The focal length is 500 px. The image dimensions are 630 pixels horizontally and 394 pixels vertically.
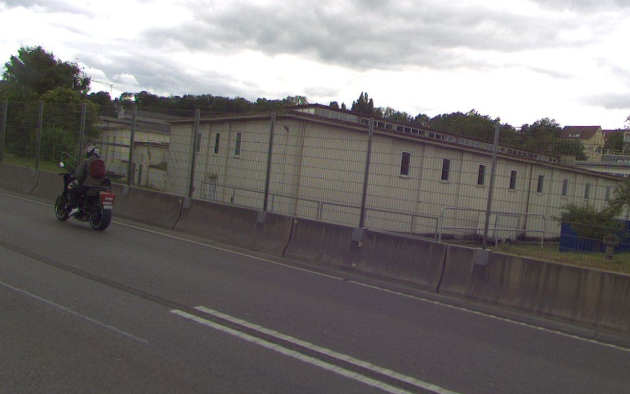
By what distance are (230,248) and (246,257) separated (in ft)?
3.63

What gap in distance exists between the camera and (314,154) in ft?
91.0

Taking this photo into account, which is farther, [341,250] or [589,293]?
[341,250]

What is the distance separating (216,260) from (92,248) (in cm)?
200

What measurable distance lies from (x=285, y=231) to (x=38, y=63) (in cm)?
3118

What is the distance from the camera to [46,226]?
11.2 m

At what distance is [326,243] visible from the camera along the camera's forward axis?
10.3 m

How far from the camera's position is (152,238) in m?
11.4

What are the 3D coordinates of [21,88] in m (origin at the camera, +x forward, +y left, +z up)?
(34.71, 18.42, 6.65)

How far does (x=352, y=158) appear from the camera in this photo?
1142 inches

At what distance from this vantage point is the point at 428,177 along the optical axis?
3227cm

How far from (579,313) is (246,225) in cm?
713

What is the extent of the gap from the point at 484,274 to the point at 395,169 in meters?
22.9

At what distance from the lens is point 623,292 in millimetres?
6959

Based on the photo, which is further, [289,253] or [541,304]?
[289,253]

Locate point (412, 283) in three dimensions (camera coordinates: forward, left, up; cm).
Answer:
(886, -176, -148)

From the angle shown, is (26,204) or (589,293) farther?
(26,204)

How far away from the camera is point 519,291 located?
308 inches

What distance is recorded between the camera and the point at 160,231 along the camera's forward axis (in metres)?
12.6

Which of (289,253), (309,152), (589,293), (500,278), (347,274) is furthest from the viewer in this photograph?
(309,152)

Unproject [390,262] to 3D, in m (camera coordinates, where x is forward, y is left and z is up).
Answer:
(9.32, -1.42, -1.18)

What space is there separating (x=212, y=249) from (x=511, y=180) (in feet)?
103

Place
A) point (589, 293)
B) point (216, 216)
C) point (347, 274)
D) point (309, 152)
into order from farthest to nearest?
point (309, 152)
point (216, 216)
point (347, 274)
point (589, 293)
